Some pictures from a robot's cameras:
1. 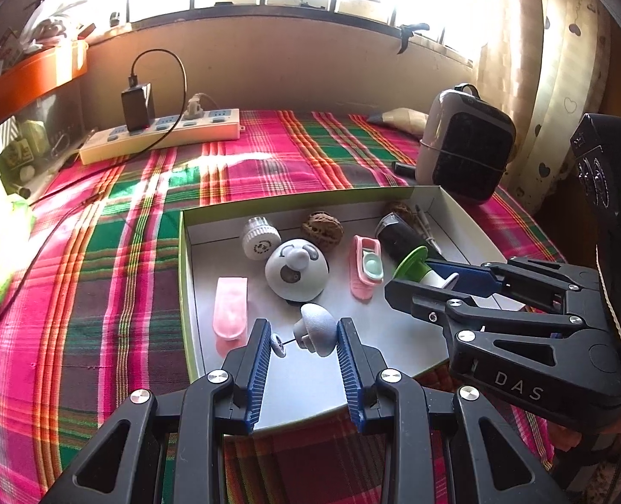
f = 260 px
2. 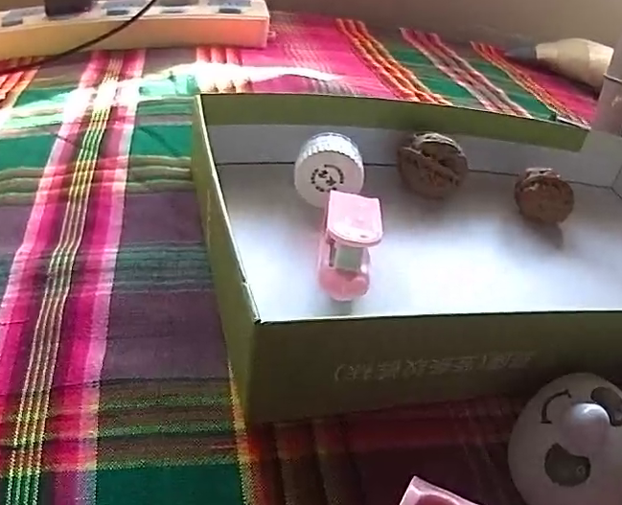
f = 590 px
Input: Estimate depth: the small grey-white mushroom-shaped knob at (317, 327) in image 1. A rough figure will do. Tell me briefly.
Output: Estimated at 11 cm.
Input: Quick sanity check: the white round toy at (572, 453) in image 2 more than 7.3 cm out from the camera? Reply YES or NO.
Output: YES
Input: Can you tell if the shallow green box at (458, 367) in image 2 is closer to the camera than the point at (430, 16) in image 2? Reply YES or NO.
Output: YES
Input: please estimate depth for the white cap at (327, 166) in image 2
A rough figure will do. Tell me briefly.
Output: 23 cm.
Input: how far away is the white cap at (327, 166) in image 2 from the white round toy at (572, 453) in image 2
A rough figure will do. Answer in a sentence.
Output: They're about 14 cm apart.
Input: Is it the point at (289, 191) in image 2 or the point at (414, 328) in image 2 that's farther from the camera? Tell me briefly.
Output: Probably the point at (289, 191) in image 2.
